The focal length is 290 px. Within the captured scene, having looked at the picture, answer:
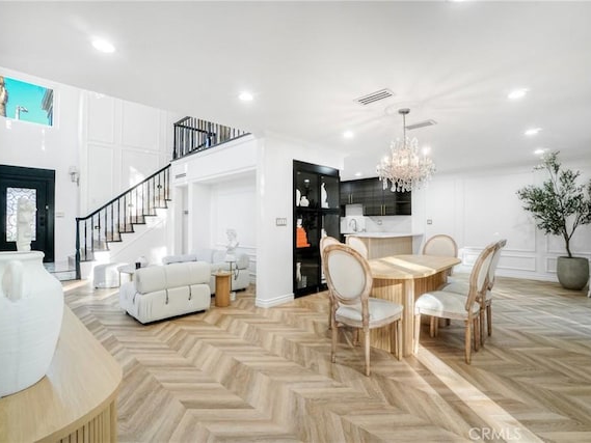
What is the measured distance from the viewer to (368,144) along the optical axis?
4.96 metres

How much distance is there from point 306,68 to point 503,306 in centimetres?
430

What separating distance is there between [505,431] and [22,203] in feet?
8.80

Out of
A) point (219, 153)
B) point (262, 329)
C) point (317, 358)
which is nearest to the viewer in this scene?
point (317, 358)

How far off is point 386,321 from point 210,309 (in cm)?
267

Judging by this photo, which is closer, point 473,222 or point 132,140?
point 473,222

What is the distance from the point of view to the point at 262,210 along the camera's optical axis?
439 centimetres

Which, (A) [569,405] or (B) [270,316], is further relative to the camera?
(B) [270,316]

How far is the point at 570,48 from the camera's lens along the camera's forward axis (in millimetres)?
2165

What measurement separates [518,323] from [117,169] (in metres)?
9.22

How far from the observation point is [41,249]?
709 centimetres

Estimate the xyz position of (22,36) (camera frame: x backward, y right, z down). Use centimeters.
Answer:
(-210, -194, -131)

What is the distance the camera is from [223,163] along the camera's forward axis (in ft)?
19.1

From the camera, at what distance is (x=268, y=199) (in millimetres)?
4433

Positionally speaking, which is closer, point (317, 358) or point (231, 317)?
point (317, 358)

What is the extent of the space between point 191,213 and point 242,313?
3.49m

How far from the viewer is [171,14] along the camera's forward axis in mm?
1863

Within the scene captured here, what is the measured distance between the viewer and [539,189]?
5480 mm

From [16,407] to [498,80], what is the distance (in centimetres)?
369

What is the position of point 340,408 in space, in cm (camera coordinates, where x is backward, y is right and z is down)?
(-196, 30, 127)

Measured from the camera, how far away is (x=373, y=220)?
27.8 ft

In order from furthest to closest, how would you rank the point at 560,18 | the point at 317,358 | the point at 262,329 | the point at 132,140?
the point at 132,140, the point at 262,329, the point at 317,358, the point at 560,18

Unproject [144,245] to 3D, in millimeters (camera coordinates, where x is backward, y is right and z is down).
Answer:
(-6934, -3561, 564)
